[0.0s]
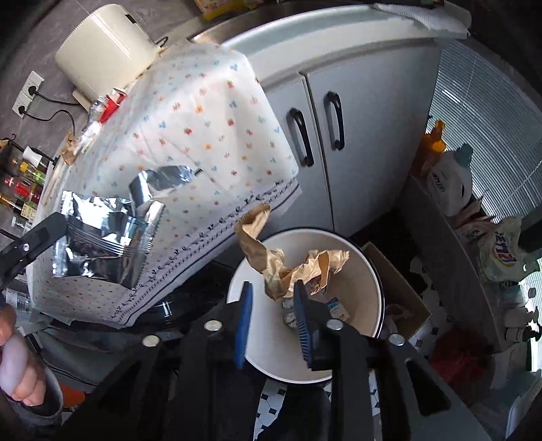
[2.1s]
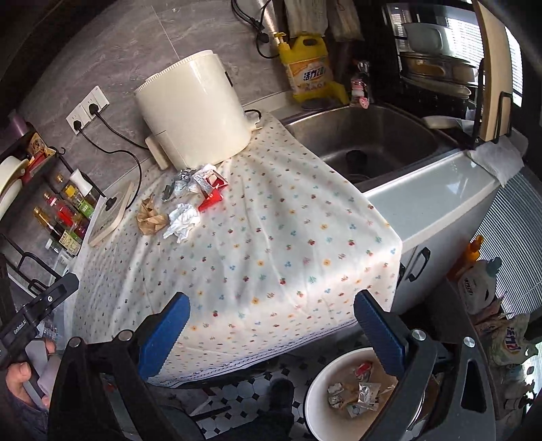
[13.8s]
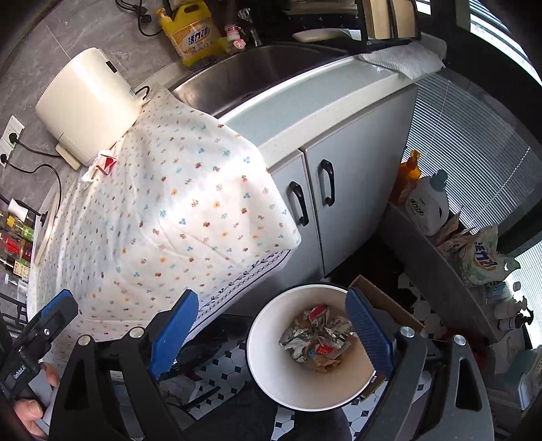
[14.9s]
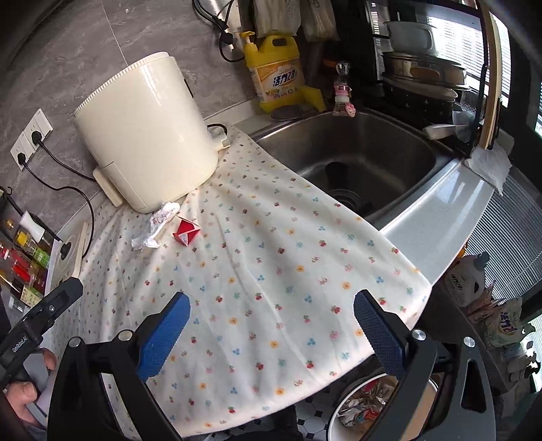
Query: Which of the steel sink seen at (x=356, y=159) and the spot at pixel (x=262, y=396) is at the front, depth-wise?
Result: spot at pixel (x=262, y=396)
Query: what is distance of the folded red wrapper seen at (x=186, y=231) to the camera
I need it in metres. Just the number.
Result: 0.292
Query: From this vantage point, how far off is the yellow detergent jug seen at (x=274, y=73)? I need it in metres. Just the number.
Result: 0.411
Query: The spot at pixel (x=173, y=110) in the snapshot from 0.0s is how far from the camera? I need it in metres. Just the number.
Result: 0.161
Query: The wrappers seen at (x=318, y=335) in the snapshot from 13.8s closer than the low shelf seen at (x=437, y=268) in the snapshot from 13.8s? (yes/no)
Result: yes
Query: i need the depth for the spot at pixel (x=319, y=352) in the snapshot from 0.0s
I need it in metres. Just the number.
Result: 0.066
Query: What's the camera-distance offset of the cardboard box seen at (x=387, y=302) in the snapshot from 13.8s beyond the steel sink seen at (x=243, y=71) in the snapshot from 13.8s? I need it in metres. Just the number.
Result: 0.081
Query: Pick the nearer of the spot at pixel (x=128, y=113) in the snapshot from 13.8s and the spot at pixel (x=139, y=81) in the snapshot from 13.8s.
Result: spot at pixel (x=128, y=113) in the snapshot from 13.8s
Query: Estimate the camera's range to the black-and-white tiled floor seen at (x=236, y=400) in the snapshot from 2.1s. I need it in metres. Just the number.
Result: 0.876
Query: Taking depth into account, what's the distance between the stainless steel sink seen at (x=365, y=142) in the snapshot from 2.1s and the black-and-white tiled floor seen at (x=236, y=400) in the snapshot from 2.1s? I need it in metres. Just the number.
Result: 1.334
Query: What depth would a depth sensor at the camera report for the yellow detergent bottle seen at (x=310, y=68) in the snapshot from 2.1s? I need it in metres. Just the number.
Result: 0.456
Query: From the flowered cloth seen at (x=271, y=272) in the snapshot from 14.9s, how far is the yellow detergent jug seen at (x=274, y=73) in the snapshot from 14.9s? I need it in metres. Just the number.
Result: 0.478
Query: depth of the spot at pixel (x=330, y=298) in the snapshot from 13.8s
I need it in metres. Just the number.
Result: 0.392
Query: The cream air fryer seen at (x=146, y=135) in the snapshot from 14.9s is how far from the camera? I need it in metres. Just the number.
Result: 0.249
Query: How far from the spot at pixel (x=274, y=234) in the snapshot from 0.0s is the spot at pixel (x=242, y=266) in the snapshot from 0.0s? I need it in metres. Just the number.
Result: 0.074
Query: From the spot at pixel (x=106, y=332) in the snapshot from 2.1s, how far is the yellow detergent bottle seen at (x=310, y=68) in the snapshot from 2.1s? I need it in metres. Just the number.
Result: 0.800
